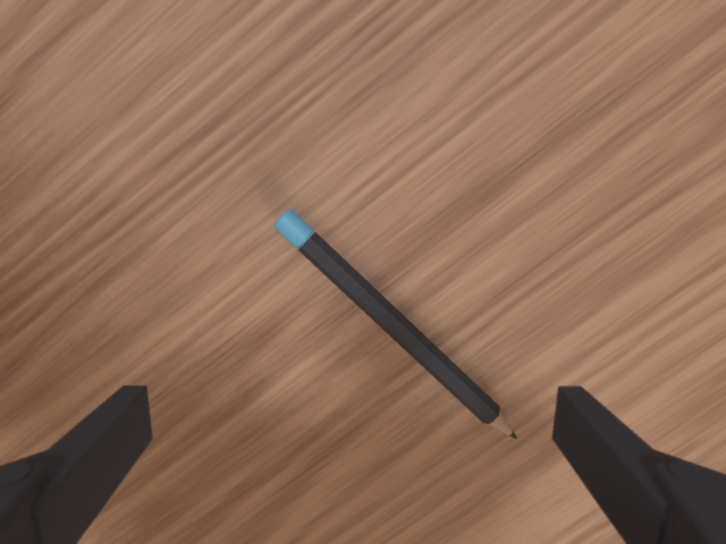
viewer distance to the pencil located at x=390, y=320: 20.0 cm
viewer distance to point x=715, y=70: 19.1 cm
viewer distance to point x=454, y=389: 20.6 cm
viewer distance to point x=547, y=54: 19.0 cm
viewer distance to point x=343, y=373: 21.5 cm
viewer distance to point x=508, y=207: 20.2 cm
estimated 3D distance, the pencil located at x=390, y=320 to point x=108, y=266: 12.6 cm
